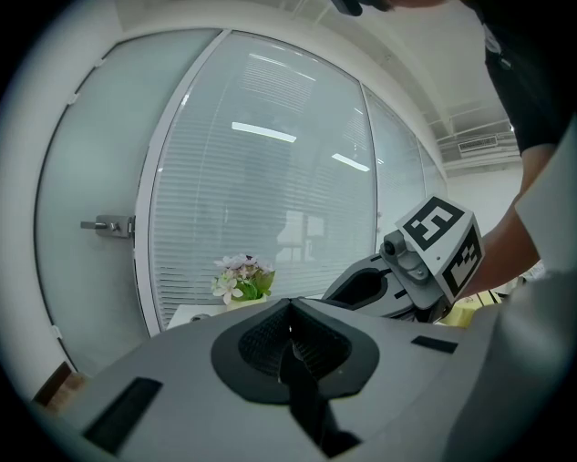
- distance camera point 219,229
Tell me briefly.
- Its depth is about 44 centimeters.
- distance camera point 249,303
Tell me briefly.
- Its depth is about 34 centimeters.
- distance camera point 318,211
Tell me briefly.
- Its depth is about 59 centimeters.
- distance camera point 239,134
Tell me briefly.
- Its depth is about 45 centimeters.
